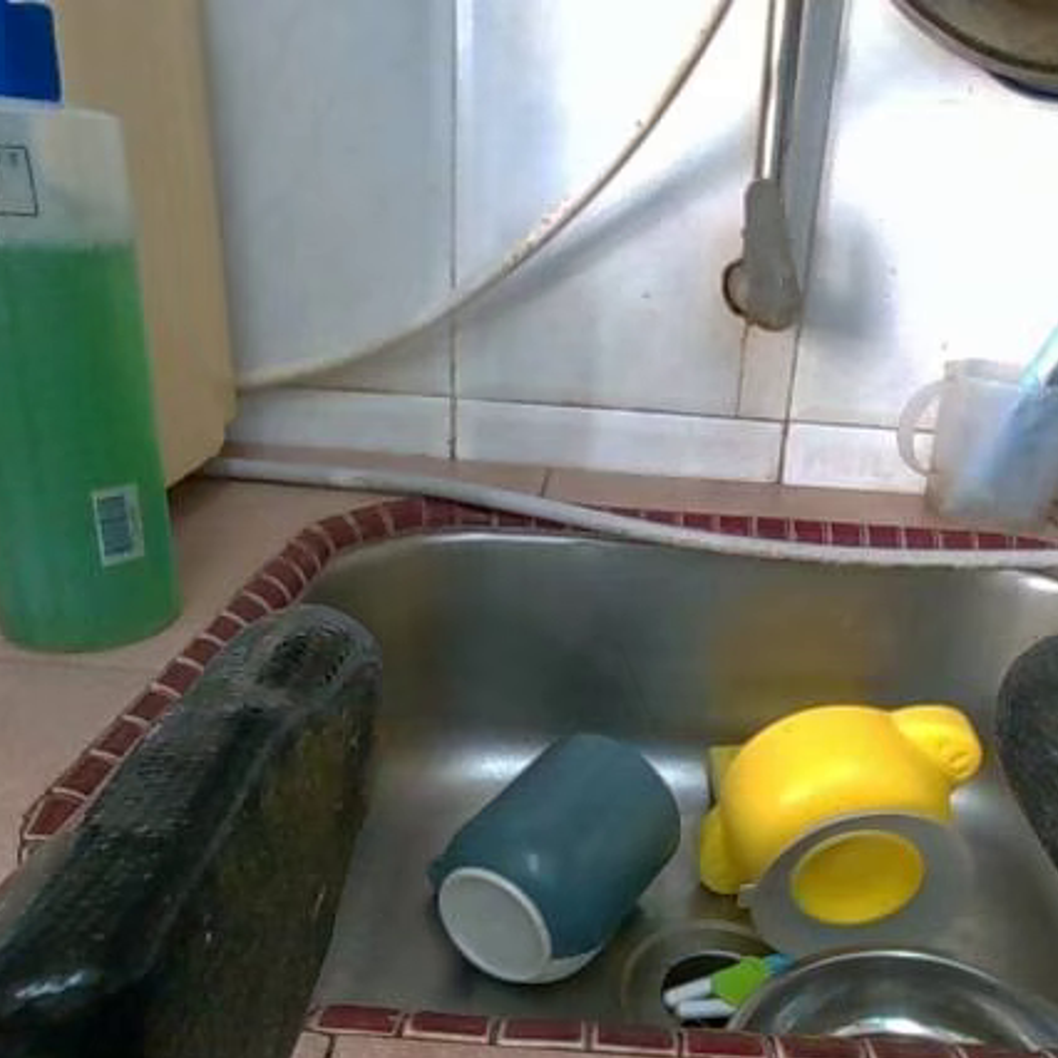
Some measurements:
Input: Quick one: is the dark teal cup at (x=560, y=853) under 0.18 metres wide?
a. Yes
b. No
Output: a
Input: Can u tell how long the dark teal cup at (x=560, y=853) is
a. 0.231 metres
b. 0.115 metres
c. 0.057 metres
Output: b
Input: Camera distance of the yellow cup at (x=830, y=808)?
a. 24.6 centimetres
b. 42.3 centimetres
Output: b
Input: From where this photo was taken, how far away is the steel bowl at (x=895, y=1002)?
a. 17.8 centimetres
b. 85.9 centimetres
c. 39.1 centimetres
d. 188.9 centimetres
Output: c
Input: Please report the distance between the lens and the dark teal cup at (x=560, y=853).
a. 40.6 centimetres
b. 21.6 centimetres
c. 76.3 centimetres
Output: a
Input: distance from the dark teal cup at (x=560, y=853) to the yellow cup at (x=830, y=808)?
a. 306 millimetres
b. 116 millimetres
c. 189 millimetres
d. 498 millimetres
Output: b
